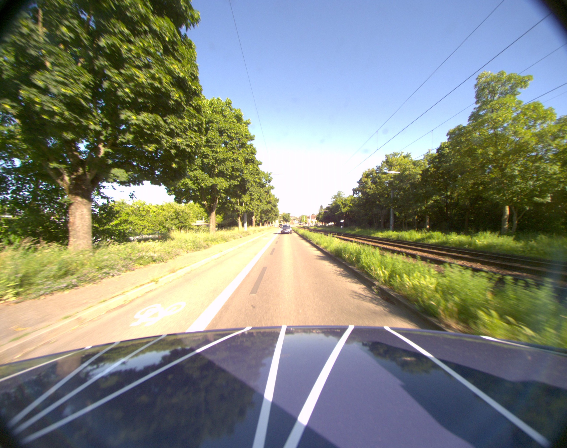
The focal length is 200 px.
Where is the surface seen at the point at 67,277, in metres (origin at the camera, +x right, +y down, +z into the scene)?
(-5.52, 1.30, 5.05)

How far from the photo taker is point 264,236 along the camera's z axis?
29900 millimetres

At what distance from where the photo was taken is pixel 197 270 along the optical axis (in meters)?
7.86

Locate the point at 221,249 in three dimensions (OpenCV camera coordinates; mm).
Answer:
(-4245, 1539, 13372)

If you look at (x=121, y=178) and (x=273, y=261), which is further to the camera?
(x=273, y=261)

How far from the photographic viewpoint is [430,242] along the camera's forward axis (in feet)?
44.9

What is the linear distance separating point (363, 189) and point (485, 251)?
3031 cm

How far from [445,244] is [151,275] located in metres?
15.3

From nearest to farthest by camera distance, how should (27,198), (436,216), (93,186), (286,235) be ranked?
(93,186)
(27,198)
(286,235)
(436,216)

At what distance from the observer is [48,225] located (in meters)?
9.80

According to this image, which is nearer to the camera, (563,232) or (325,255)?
(325,255)

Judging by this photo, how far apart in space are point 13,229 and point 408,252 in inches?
715

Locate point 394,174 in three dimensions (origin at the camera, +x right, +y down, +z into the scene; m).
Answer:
(15.68, -7.38, 28.45)

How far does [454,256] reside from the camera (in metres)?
10.1

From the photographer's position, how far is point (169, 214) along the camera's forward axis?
163 ft

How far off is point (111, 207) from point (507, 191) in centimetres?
2770

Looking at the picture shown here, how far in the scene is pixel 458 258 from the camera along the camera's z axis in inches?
334

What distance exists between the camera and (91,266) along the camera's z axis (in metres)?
5.60

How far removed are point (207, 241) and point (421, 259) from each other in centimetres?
1297

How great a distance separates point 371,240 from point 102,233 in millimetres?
20405

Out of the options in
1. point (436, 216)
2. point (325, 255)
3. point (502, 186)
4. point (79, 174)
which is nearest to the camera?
point (79, 174)

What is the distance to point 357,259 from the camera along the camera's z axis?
268 inches
